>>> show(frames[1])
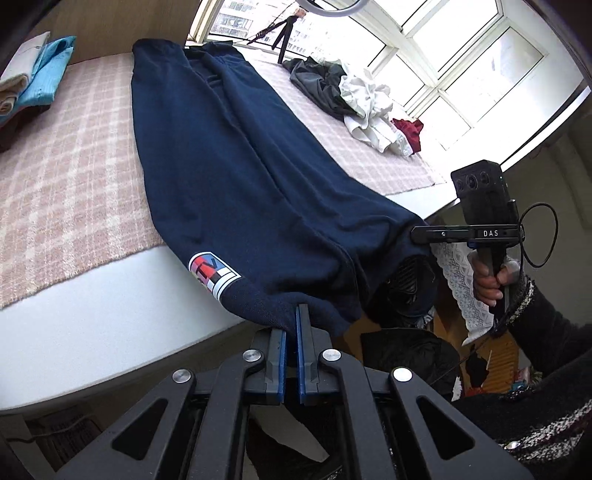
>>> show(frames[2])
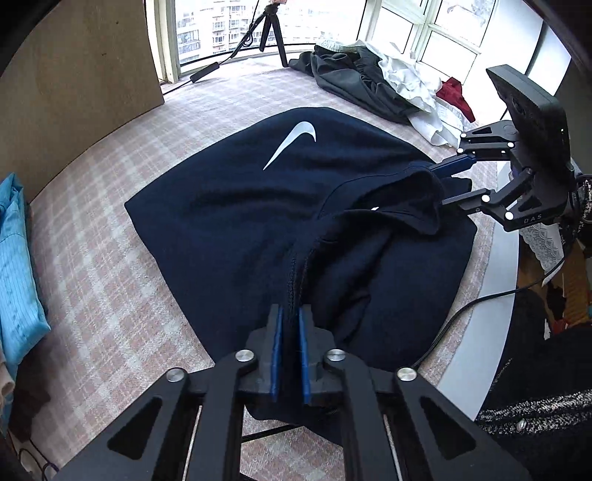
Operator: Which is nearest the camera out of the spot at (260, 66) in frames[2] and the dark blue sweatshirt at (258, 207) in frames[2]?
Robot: the dark blue sweatshirt at (258, 207) in frames[2]
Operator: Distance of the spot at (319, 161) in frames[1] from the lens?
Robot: 31.6 centimetres
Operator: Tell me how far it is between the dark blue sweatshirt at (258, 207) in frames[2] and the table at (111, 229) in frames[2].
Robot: 17.9 centimetres
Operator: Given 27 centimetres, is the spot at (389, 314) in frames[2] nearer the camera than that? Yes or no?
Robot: yes
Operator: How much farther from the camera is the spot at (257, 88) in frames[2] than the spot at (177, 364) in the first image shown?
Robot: 22.4 centimetres
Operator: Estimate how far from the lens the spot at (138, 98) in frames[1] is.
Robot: 20.3 centimetres
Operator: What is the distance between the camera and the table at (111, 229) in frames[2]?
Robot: 19.5 centimetres
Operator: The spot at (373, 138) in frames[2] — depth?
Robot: 22.3 centimetres
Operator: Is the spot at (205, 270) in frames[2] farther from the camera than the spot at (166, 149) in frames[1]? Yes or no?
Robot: no
